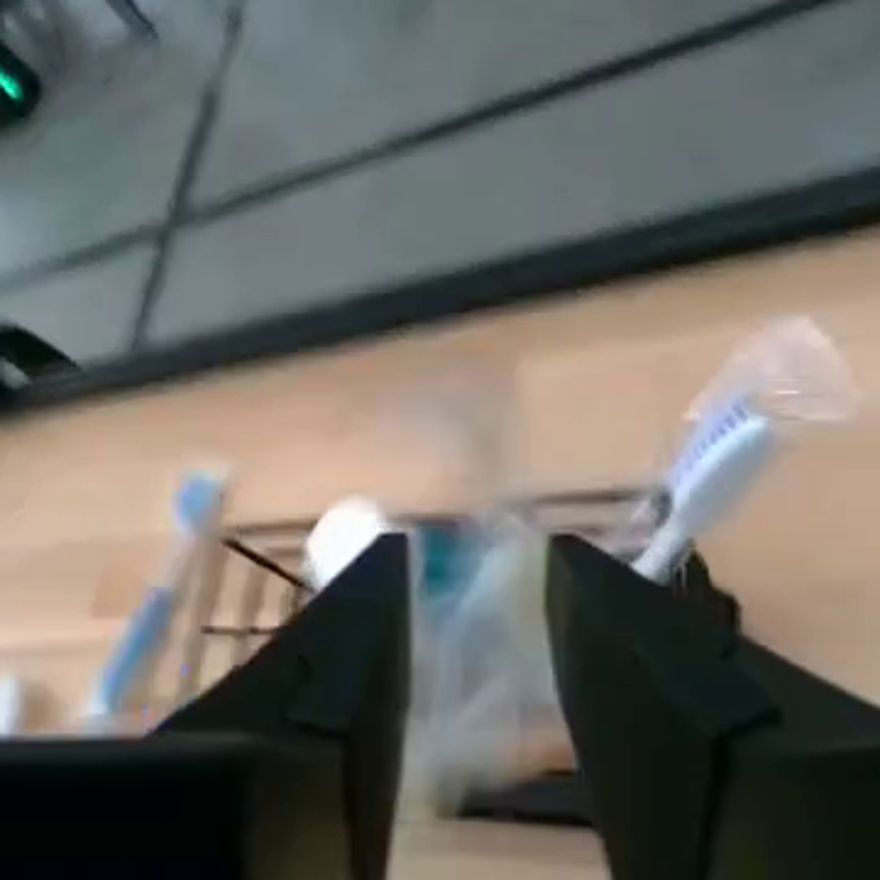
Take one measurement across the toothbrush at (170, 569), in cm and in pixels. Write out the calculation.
Real size ≈ 13.3 cm
Opposite edges: (108, 717), (212, 472)
Size in pixels = √((212 - 108)² + (717 - 472)²) = 266 px
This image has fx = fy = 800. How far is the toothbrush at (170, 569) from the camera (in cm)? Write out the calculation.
Distance from the camera = focal length · real size / size in pixels = 800 · 13.3 / 266 = 40.0 cm
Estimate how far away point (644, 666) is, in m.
0.072
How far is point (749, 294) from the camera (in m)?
0.334
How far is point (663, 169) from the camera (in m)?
1.498
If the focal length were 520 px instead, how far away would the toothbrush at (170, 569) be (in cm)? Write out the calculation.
Distance from the camera = focal length · real size / size in pixels = 520 · 13.3 / 266 = 26.0 cm
